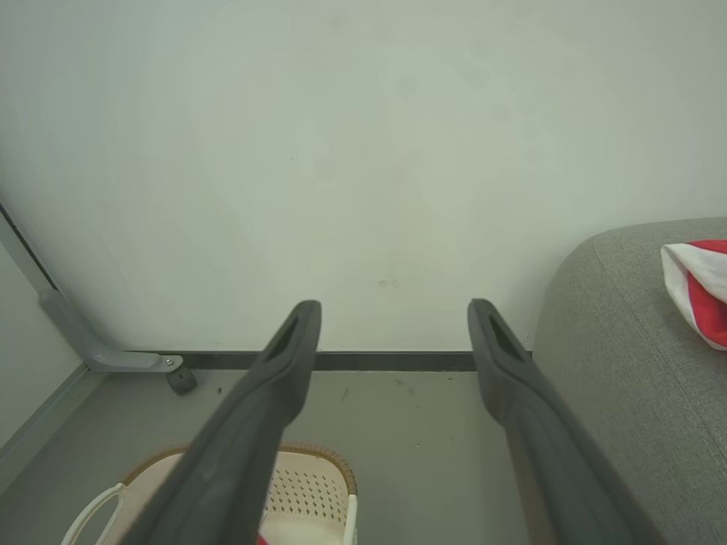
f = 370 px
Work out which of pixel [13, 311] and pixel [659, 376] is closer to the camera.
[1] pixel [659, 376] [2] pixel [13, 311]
1
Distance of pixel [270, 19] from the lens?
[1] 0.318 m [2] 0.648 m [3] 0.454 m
3
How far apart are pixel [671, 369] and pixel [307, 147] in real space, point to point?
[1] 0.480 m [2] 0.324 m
1
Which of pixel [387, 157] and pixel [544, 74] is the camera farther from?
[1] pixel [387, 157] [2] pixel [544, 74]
1
